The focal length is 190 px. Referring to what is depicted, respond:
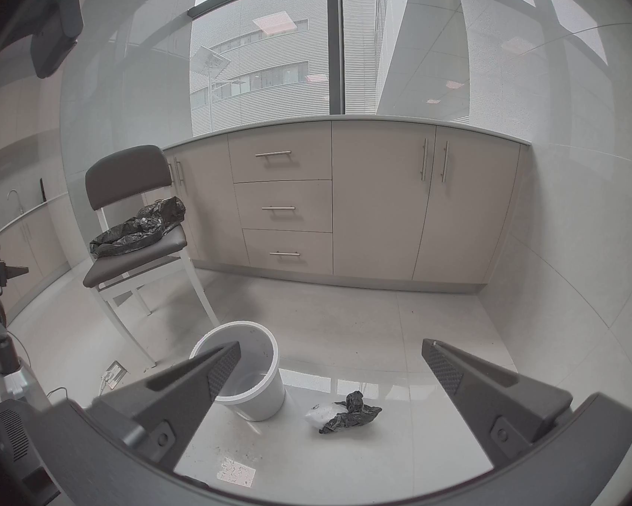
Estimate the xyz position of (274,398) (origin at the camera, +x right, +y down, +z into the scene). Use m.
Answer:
(-0.116, 0.387, 0.438)

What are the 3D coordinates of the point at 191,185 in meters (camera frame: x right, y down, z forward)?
(-0.648, -0.342, 0.862)

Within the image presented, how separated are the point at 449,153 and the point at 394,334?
731mm

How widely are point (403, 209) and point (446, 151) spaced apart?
0.270m

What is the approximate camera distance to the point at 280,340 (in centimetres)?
74.2

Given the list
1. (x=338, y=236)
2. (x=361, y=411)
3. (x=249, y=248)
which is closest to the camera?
(x=361, y=411)

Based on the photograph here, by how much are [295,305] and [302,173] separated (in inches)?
23.45

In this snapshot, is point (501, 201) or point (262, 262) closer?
point (501, 201)

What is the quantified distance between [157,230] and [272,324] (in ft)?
1.903

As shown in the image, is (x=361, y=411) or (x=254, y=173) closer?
(x=361, y=411)

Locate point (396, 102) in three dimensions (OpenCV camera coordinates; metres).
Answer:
(0.434, -0.824, 0.829)

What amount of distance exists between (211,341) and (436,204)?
88.5cm

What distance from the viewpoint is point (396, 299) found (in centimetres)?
90.0

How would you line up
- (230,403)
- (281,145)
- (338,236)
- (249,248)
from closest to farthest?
(230,403)
(281,145)
(338,236)
(249,248)

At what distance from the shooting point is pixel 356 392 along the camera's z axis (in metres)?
0.471

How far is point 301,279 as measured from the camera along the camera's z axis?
1059 millimetres

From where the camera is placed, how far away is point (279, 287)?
40.80 inches

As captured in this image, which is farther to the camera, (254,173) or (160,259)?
(254,173)

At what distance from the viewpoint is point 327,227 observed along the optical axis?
0.807 m

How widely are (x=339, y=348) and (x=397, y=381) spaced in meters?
0.243

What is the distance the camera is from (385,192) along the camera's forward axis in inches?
26.64

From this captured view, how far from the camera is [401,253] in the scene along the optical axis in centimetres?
78.0

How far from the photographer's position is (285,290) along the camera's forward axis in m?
1.016
